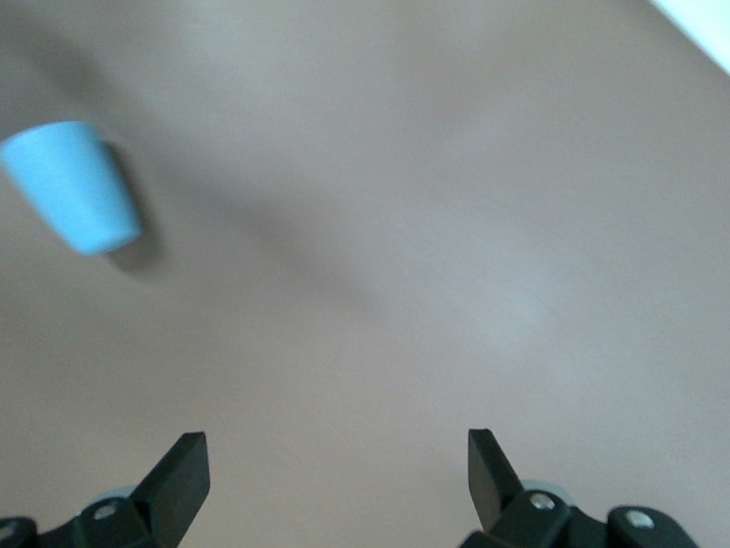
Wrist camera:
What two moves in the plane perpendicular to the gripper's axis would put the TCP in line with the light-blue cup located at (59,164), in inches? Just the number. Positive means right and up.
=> -9.8, 5.1
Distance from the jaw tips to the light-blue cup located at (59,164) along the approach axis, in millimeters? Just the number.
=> 225
